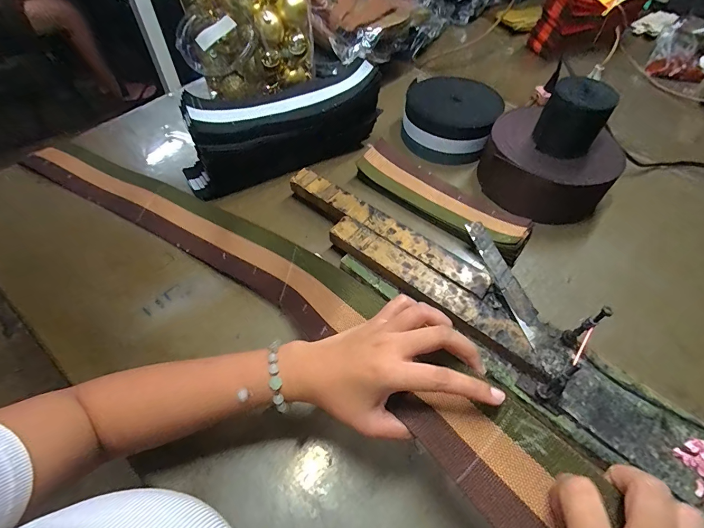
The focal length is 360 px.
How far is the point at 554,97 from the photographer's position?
1.730 ft

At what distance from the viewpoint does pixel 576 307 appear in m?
0.479

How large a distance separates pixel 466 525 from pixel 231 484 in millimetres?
225

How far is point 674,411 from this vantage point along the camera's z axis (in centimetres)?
38.8

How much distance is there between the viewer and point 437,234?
0.557 meters

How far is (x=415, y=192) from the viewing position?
0.569m

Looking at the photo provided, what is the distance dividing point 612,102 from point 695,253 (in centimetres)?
24.4

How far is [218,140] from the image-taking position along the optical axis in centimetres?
51.2

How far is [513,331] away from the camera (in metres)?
0.413

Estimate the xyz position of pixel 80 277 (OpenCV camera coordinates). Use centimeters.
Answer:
(-43.2, 2.2, 57.7)

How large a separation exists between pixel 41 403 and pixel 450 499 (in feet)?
1.186

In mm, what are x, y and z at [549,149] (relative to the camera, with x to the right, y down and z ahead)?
(298, -174, 548)

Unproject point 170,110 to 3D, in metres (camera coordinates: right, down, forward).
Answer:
(-0.348, -0.294, 0.696)

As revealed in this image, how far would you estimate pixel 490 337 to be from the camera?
409mm

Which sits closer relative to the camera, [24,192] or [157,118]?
[24,192]

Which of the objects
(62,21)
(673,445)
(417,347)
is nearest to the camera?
(417,347)

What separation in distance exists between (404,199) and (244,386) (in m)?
0.383

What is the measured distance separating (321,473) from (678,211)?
0.643m

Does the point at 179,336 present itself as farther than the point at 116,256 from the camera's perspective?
No

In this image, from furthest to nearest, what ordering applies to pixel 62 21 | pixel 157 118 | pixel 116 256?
1. pixel 62 21
2. pixel 157 118
3. pixel 116 256

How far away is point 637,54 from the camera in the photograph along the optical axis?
3.455 feet

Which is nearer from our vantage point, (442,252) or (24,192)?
(442,252)

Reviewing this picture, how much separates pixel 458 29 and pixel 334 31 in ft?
1.741
